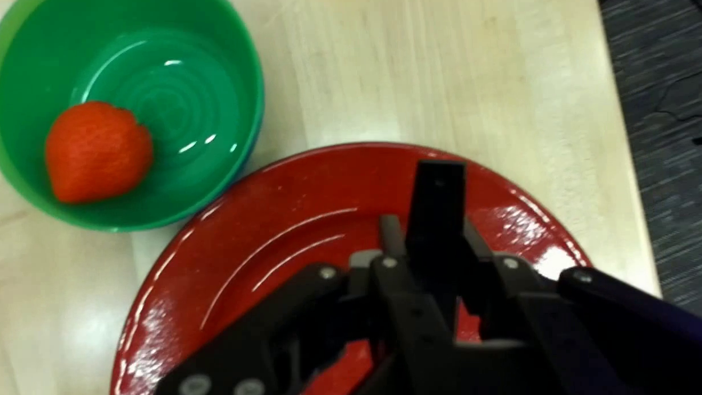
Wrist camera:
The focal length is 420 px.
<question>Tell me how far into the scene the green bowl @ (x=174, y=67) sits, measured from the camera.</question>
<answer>229 mm</answer>
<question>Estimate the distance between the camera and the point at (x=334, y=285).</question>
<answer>113 mm</answer>
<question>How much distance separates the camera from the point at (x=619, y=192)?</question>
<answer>242 mm</answer>
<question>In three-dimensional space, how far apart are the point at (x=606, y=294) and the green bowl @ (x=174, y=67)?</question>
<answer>224 mm</answer>
